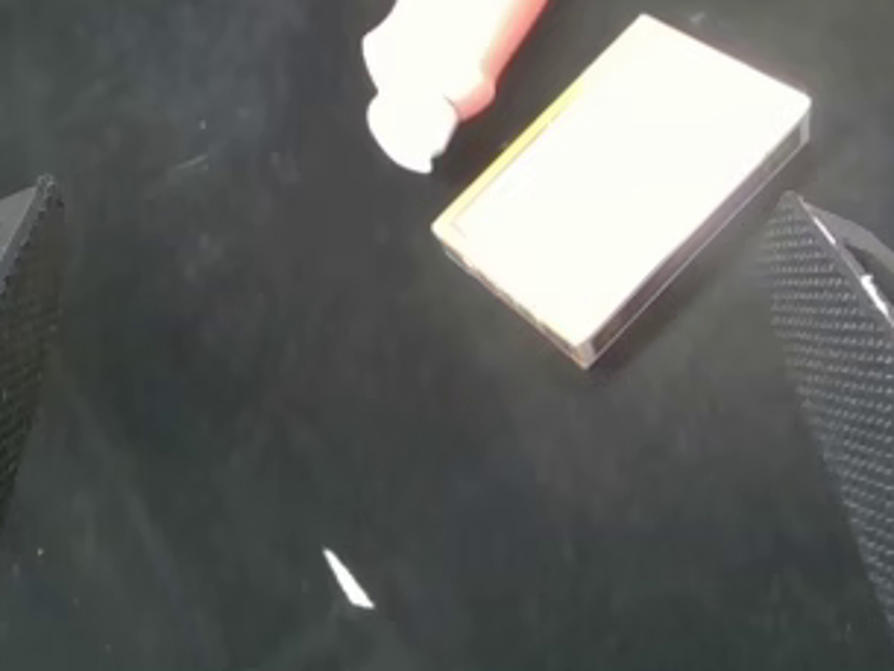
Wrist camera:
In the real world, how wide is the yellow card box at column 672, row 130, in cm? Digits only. 6.3
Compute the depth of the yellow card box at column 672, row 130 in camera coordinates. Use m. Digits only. 0.274
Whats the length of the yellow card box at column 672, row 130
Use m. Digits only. 0.097
